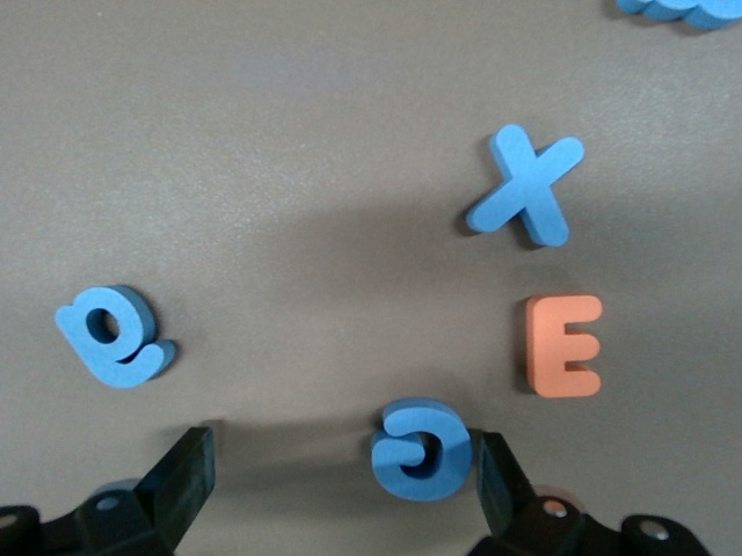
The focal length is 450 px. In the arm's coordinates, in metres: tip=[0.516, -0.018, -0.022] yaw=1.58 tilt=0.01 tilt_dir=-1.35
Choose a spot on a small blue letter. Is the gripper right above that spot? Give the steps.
Small blue letter: pixel (101, 350)
Where the gripper would land: (346, 452)
Error right in the picture ~ -0.074 m
Error up in the picture ~ 0.045 m
Picture right, in the arm's axes = (cos(yaw), sin(yaw)) = (cos(1.58), sin(1.58)) = (-0.009, 1.000)
Picture up, in the arm's axes = (-sin(yaw), cos(yaw)) = (-1.000, -0.009)
Move = error right * picture right + error up * picture up = -0.074 * (-0.009, 1.000) + 0.045 * (-1.000, -0.009) = (-0.044, -0.074) m
New position = tip + move = (0.516, -0.018) + (-0.044, -0.074) = (0.472, -0.092) m
Distance to move = sqrt((-0.044)**2 + (-0.074)**2) = 0.086 m
Lined up (within 0.02 m)? 0.086 >= 0.02, so no
